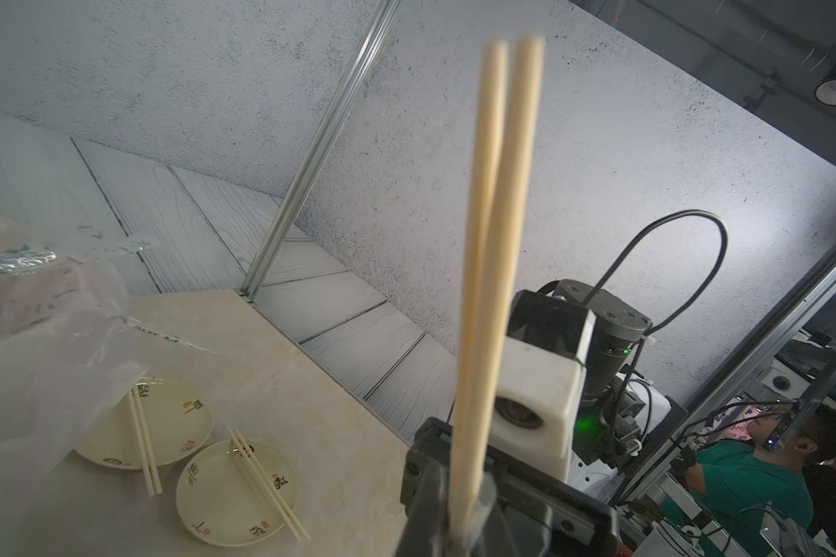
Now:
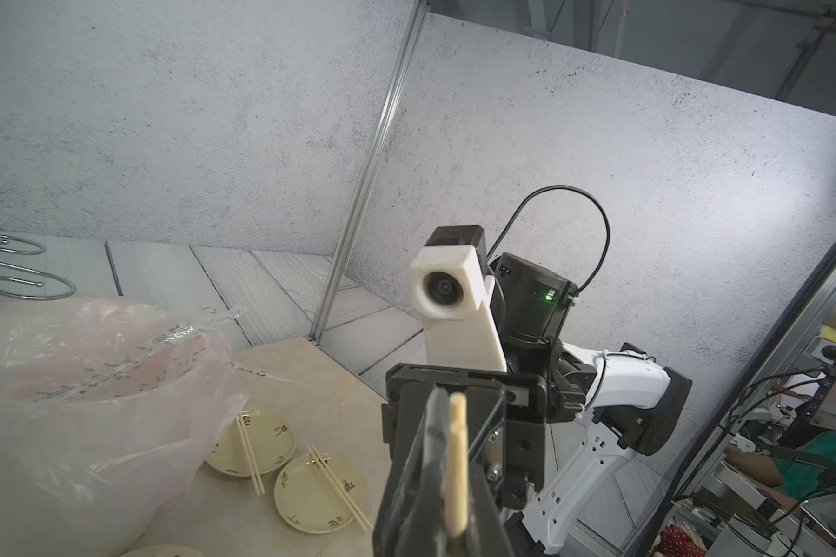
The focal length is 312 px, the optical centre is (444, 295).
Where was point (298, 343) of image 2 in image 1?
[225, 297]
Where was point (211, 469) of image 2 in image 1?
[82, 460]
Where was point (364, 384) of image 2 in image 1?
[306, 355]
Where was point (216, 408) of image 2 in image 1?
[88, 386]
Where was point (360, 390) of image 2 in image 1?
[300, 363]
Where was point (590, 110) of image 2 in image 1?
[605, 95]
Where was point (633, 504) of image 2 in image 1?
hidden
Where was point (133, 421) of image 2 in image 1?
out of view
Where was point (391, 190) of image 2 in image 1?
[366, 135]
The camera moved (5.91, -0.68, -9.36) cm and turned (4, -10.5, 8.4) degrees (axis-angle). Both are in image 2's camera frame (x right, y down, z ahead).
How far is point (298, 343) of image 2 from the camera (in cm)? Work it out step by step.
Same point in image 1: (225, 297)
Lens distortion: small
With the camera's turn undone = (225, 297) rotated by (-4, 10.5, -8.4) degrees = (304, 343)
Parallax in x = 304 − 298 = 6 px, too small to triangulate
Estimated depth ≈ 91.1 cm
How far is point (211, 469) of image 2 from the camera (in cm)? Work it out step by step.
Same point in image 1: (82, 460)
Lens distortion: small, but non-square pixels can throw off triangulation
Estimated depth ≈ 50.3 cm
